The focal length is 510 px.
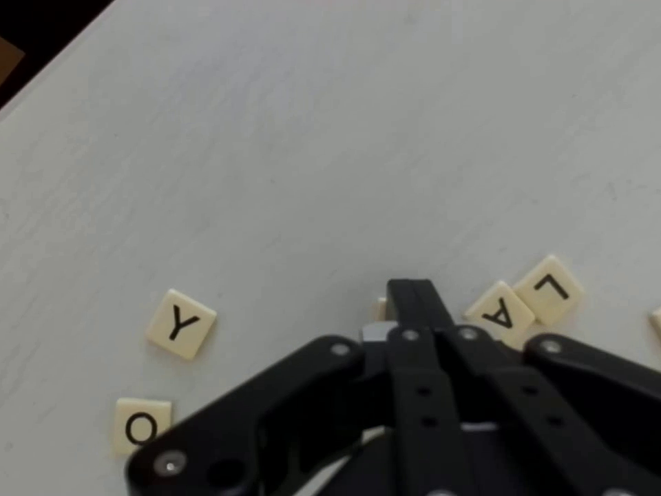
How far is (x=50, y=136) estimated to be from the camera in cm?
17.0

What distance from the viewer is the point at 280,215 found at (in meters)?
0.176

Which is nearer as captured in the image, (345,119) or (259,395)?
(259,395)

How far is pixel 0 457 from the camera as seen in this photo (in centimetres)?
17.4

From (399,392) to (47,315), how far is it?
0.134m

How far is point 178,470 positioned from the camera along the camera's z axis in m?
0.083

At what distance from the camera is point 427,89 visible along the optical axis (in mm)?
177

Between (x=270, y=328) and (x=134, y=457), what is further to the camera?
(x=270, y=328)

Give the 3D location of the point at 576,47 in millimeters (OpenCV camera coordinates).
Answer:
(86, -70, 180)

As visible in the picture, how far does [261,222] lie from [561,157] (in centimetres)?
10.9

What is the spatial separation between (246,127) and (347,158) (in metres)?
0.036

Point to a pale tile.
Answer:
(380, 310)

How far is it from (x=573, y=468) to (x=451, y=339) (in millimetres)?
52

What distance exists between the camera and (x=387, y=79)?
0.176m

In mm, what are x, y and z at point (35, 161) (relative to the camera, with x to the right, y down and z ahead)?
(-100, -29, 170)

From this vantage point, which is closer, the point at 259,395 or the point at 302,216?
the point at 259,395

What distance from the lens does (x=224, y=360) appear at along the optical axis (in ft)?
0.580

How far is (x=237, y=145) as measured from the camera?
17.4 centimetres
